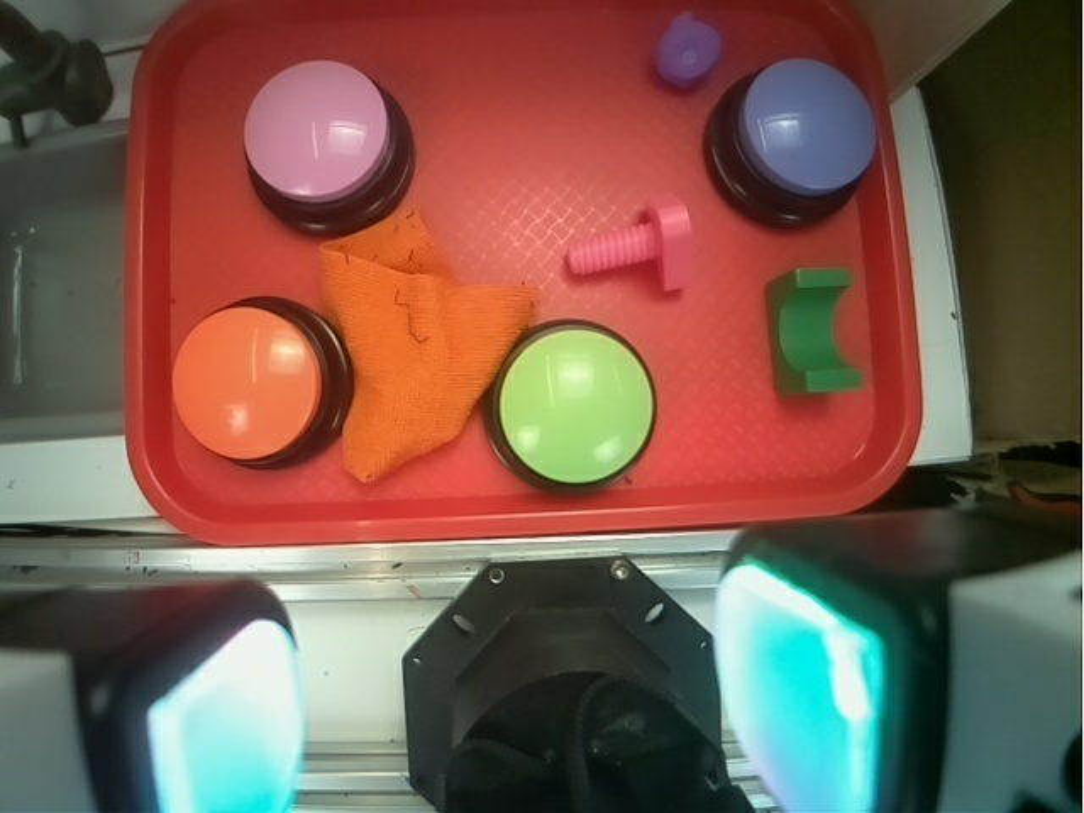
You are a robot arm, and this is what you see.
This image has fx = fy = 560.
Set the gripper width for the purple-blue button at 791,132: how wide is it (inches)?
3 inches
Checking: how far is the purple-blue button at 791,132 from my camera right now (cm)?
25 centimeters
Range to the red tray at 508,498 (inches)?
11 inches
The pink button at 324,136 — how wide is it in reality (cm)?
6 centimeters
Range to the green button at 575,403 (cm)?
25 centimeters
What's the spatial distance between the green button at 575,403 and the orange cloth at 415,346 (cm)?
7 centimeters
